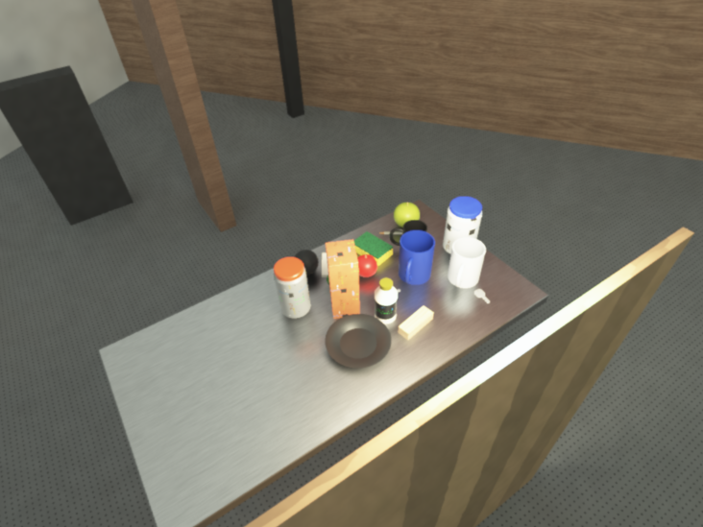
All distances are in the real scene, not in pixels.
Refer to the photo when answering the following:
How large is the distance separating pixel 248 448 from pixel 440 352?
18.37 inches

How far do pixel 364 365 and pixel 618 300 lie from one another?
510mm

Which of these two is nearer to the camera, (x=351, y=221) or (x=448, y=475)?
(x=448, y=475)

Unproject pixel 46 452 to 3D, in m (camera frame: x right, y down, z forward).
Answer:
(-1.187, 0.737, 1.740)

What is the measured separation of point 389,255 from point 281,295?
350mm

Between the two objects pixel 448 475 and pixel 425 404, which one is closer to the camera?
pixel 425 404

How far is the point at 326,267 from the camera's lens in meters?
1.246

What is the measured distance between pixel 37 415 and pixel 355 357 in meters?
1.595

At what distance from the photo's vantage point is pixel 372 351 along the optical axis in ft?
3.452

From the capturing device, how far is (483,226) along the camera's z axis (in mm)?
2617

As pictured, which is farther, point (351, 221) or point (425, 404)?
point (351, 221)

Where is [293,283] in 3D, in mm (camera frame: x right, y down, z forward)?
(-134, 47, 1042)

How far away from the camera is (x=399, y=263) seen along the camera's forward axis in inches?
46.95

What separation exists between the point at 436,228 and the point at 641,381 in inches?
48.22

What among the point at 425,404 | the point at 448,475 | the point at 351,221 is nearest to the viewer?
the point at 425,404

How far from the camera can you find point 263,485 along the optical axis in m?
0.864

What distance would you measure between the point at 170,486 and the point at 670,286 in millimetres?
2378

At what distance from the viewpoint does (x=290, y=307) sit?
109.9 cm

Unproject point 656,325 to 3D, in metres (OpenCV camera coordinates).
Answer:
(1.378, 0.283, 2.086)

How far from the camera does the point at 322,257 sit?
1.274 meters

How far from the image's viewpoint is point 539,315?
7.048 ft

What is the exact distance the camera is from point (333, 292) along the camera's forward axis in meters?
1.061

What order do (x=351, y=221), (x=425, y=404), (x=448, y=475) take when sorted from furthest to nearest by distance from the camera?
(x=351, y=221), (x=448, y=475), (x=425, y=404)
